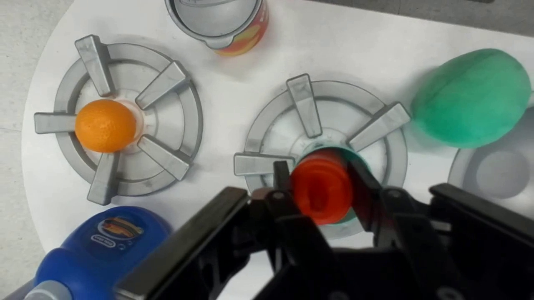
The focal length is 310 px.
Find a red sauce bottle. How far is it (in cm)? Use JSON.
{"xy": [320, 189], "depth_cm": 16.5}
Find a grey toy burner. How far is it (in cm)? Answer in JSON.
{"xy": [261, 164], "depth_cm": 24.2}
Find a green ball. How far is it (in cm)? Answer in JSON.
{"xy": [473, 98], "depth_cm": 19.2}
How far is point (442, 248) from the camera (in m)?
0.09
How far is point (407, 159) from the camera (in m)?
0.25
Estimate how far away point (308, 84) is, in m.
0.23
